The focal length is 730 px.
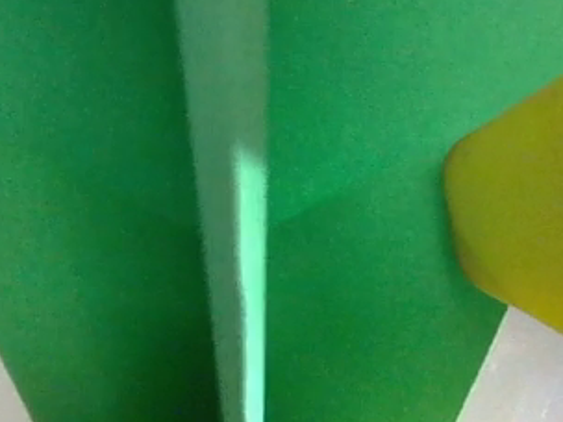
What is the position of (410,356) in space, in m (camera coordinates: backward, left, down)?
(-0.109, -0.019, 0.022)

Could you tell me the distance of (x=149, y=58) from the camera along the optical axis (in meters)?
0.095

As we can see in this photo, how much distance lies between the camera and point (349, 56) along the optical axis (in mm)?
102

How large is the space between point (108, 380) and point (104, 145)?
0.106 ft

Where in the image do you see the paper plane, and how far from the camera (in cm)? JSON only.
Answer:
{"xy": [75, 178], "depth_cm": 9.4}

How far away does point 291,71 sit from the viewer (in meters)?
0.101

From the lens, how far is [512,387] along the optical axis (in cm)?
11.7

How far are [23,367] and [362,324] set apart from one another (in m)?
0.048

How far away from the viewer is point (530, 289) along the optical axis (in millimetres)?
78

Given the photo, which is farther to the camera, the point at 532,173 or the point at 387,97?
the point at 387,97

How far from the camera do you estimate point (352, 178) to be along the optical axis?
0.340 ft

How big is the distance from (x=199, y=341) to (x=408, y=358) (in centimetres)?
3.2

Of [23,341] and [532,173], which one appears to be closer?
[532,173]

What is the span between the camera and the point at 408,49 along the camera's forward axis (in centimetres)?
10.4

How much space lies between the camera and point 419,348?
0.110m

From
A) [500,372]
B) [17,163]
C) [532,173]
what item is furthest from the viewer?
[500,372]

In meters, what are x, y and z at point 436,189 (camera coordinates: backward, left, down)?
(-0.107, -0.022, -0.003)
